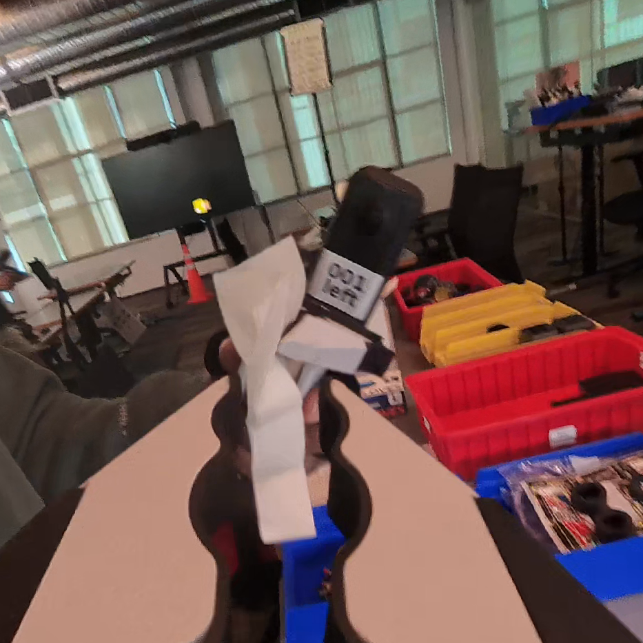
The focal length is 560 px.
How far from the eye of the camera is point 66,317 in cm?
377.0

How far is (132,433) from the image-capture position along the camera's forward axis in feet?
1.240

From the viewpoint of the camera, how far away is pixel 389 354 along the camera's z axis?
0.924 ft

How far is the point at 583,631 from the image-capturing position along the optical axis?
2.63 inches

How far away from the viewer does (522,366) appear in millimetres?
1125

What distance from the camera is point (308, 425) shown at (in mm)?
295

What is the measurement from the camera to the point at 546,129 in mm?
3889

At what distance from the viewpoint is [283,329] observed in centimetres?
20.2

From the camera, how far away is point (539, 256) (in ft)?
17.215
